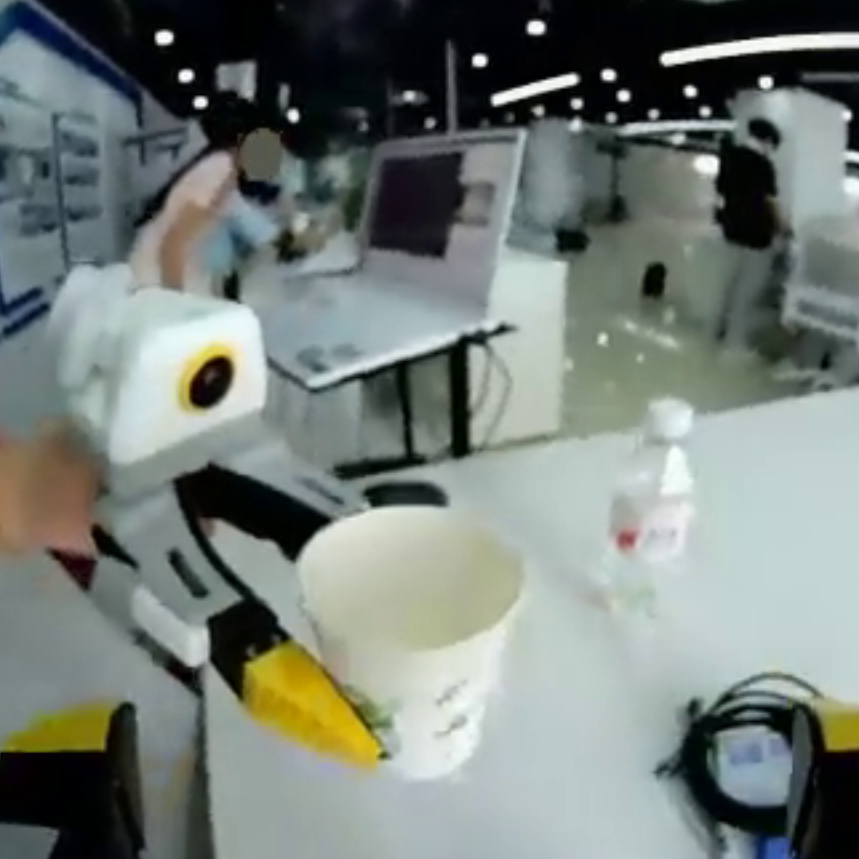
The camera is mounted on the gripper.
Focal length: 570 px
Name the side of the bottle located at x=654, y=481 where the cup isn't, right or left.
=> right
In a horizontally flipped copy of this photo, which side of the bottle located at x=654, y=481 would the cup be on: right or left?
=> right
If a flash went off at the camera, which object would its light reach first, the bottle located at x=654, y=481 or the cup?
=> the cup
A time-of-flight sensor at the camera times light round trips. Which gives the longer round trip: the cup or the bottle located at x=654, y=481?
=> the bottle
